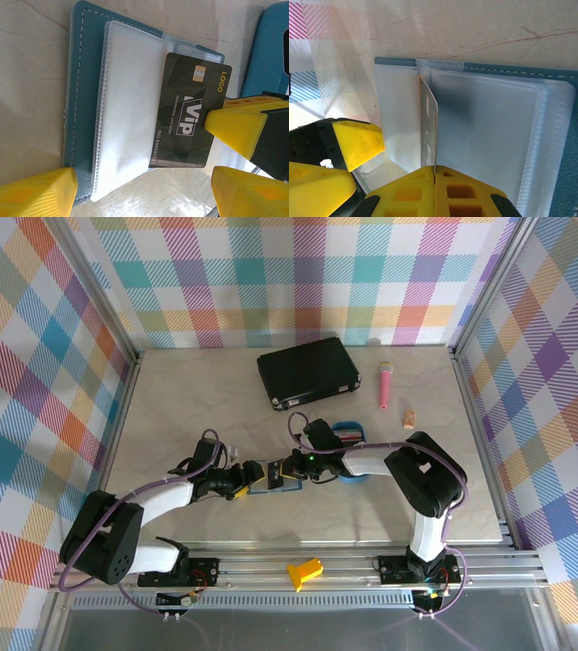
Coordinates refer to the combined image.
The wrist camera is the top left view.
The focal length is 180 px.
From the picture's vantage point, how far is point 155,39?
10.3 centimetres

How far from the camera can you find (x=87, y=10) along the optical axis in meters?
0.077

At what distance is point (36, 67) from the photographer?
0.237 ft

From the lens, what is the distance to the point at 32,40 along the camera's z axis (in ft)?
0.226

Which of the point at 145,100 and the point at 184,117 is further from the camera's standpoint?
the point at 184,117

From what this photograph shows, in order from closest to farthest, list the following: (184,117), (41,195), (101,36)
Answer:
(41,195) < (101,36) < (184,117)

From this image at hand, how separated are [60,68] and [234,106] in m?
0.125

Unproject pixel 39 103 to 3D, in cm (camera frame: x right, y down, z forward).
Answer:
(-4.4, -0.2, 7.7)

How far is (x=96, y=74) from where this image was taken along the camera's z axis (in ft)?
0.285

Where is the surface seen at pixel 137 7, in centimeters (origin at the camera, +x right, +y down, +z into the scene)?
(-0.2, -5.8, 10.0)

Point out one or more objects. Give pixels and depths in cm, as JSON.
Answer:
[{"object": "dark credit card", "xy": [187, 111], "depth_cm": 13.2}]

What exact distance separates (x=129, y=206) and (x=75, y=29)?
130mm

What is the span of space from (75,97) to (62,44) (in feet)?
0.079

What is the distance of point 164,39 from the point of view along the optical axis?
111mm

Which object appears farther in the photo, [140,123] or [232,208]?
[140,123]

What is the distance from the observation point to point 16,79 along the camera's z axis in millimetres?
68

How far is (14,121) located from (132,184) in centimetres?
9.5

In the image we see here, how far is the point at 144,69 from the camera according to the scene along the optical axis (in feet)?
0.333
